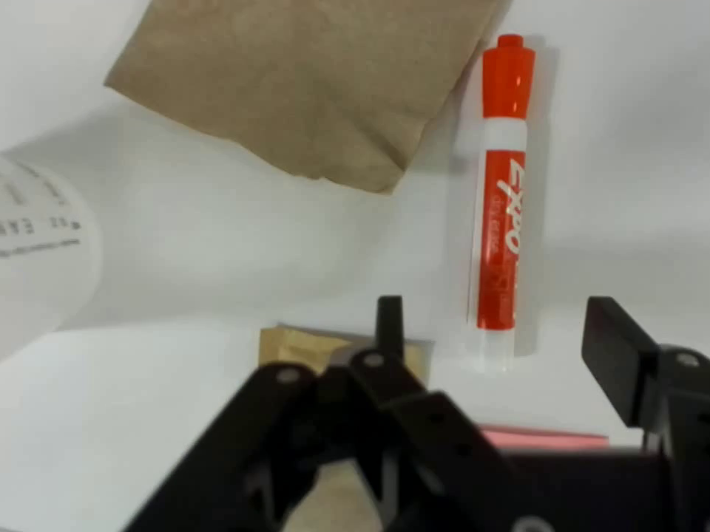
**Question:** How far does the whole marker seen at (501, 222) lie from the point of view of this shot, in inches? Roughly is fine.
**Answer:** 7 inches

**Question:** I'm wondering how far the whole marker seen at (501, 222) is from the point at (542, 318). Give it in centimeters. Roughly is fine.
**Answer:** 4 centimeters

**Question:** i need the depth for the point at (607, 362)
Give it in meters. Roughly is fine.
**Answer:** 0.14 meters

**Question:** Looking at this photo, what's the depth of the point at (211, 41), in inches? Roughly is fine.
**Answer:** 7 inches

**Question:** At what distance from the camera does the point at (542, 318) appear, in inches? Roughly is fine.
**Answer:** 8 inches

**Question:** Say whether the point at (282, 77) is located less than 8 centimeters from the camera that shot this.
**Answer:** nope

